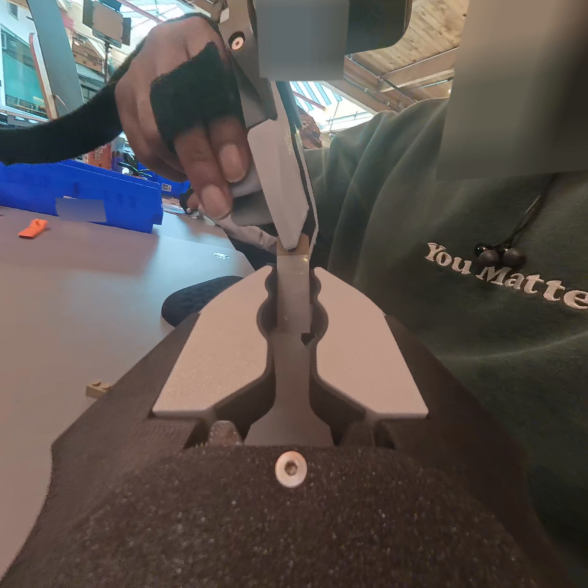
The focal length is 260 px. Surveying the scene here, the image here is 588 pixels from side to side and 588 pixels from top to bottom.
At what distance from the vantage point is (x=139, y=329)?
279 millimetres

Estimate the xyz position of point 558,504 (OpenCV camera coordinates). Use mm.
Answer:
(148, 117, 148)

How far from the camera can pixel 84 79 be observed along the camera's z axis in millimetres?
4829

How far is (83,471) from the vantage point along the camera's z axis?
0.052m

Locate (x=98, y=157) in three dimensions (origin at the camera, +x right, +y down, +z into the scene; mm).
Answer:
(-626, -440, 832)

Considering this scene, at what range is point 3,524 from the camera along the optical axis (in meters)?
0.125

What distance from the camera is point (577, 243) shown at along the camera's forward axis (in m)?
0.158

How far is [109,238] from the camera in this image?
0.481 m

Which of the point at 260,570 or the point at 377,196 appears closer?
the point at 260,570

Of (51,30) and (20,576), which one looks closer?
(20,576)

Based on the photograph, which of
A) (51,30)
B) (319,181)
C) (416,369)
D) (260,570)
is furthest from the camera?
(51,30)

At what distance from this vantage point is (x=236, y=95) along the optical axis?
0.385 ft

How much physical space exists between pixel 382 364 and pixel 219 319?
55mm

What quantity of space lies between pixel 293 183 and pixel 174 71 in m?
0.070

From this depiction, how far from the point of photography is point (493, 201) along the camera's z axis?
0.200 meters

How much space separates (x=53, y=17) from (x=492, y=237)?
4.404 ft

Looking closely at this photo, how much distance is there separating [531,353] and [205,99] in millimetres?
233

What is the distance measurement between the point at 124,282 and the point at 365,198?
1.107ft

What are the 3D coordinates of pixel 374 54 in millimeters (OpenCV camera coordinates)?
(1329, -3967, 4216)

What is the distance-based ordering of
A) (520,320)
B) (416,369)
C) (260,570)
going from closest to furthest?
(260,570), (416,369), (520,320)

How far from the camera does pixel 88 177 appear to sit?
0.495 m

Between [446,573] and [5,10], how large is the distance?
8.171m

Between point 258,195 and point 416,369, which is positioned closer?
point 416,369
